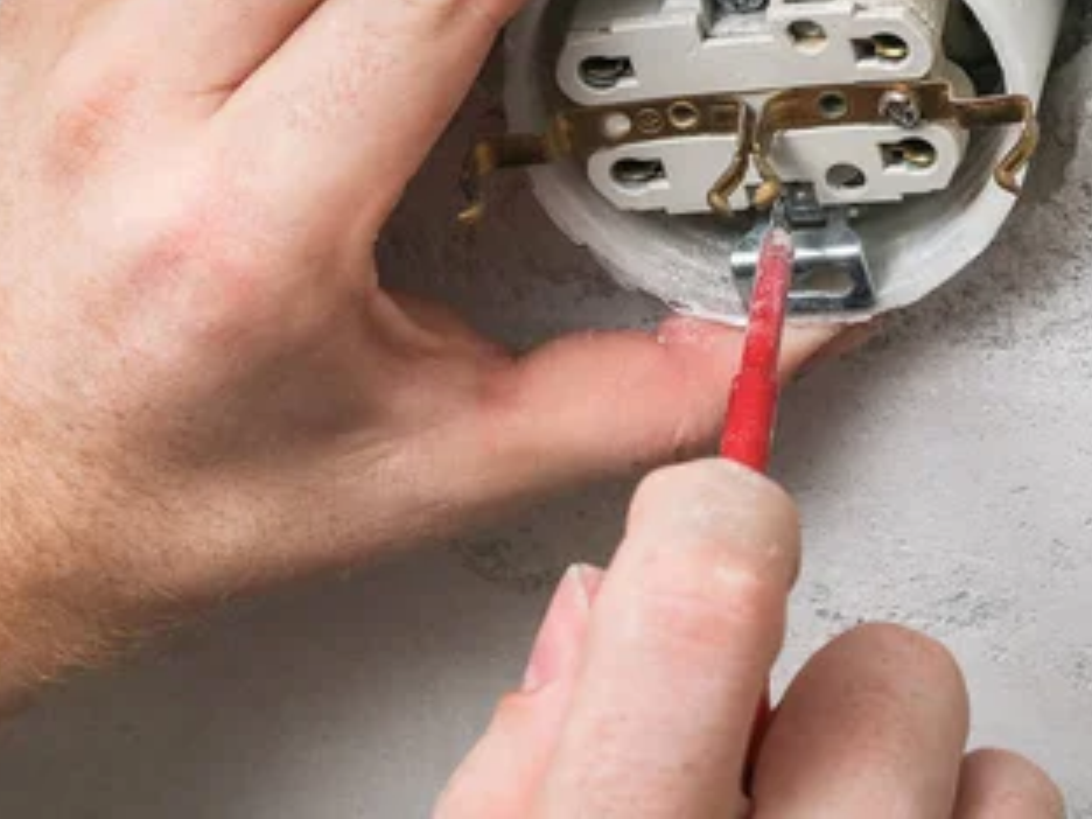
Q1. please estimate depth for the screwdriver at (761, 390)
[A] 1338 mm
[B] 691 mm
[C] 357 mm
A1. C

